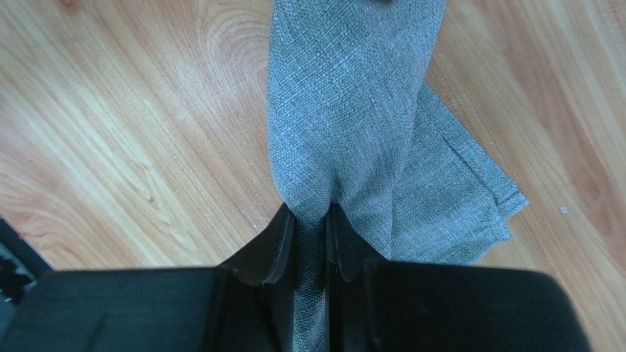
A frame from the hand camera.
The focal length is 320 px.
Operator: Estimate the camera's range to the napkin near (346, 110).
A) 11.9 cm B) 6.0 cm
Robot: A
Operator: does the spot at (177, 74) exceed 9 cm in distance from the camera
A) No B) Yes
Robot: B
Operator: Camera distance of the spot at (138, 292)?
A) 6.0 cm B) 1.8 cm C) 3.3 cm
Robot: C
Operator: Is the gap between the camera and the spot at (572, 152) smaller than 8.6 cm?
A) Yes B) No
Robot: B
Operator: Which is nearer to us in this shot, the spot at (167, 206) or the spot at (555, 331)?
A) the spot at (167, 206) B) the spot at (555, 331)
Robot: B
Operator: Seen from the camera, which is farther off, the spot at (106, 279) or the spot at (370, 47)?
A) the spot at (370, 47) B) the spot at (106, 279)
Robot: A
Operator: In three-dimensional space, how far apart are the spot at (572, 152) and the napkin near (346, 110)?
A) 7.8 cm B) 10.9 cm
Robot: B
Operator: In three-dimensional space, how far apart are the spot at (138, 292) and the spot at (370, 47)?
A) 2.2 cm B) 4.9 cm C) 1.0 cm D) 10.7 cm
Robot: D
